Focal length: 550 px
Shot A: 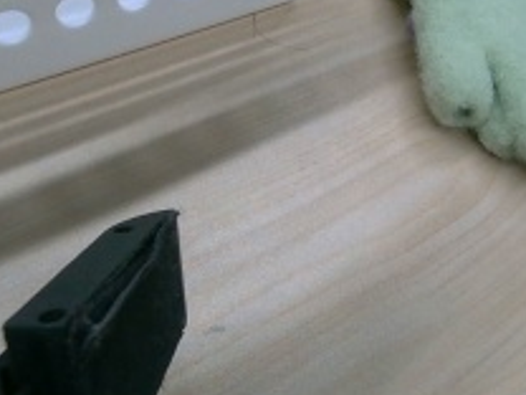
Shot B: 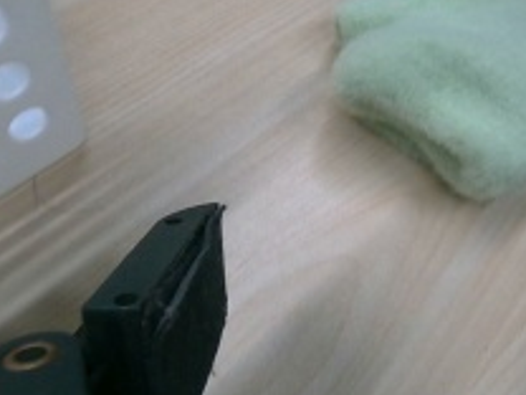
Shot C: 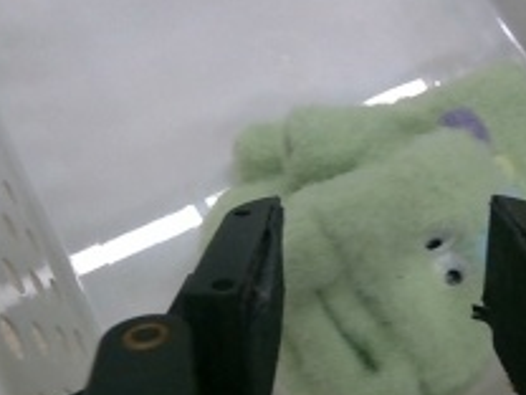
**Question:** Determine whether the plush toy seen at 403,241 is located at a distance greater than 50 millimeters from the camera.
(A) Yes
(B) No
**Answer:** (A) Yes

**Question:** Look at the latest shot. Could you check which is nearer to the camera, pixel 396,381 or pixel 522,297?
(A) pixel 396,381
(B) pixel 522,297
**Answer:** (B) pixel 522,297

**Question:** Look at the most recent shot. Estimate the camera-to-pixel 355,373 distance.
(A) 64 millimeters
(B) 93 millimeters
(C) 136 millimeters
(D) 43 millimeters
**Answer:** (C) 136 millimeters

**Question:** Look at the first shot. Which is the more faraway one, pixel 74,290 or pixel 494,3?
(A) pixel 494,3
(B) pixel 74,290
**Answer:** (A) pixel 494,3

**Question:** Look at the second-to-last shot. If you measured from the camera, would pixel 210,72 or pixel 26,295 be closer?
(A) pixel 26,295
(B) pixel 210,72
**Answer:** (A) pixel 26,295

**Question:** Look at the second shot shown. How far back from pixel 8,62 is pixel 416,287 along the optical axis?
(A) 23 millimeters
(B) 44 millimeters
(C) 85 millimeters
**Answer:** (A) 23 millimeters

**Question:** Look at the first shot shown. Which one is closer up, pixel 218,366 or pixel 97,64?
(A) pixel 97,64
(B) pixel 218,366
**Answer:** (B) pixel 218,366

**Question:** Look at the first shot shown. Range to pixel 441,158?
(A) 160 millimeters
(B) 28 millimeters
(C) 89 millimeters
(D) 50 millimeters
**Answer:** (A) 160 millimeters

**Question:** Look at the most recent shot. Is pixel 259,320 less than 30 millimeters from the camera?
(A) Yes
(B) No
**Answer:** (B) No

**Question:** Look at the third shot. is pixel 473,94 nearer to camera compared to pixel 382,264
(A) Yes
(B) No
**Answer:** (B) No

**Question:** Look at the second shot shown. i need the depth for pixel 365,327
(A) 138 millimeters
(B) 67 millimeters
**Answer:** (A) 138 millimeters

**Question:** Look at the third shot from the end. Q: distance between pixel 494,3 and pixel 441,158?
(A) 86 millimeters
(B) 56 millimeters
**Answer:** (B) 56 millimeters

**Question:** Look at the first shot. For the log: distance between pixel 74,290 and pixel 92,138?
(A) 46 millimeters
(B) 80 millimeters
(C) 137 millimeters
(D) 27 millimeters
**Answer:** (B) 80 millimeters

